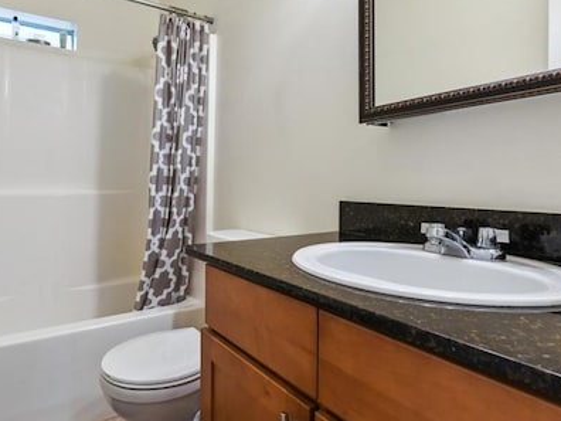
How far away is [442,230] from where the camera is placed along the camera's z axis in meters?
0.98

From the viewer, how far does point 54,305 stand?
2170 millimetres

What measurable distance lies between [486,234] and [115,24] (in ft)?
8.26

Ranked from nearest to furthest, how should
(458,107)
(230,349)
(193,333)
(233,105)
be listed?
(230,349)
(458,107)
(193,333)
(233,105)

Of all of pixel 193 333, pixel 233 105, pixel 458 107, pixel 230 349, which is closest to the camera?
pixel 230 349

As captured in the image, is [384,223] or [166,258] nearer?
[384,223]

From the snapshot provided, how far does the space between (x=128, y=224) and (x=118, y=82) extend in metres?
0.96

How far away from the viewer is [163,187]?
6.25 feet

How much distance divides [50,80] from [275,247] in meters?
1.97

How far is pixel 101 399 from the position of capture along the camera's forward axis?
1590mm

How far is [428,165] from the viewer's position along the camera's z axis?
3.84ft

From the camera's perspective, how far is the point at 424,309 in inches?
23.1

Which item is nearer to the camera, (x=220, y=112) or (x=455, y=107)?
(x=455, y=107)

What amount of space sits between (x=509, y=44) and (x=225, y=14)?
1.39 m

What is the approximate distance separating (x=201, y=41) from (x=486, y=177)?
151 cm

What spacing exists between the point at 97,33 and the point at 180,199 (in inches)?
53.7

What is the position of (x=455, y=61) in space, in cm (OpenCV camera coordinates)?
(45, -40, 110)

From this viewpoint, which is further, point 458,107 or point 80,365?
point 80,365

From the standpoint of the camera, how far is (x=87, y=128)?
2.28 meters

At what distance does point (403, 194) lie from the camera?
123cm

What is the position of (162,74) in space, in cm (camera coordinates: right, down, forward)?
(-61, -69, 185)

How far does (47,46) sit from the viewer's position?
6.95 feet

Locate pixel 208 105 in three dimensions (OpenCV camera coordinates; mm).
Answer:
(-395, -561, 1992)
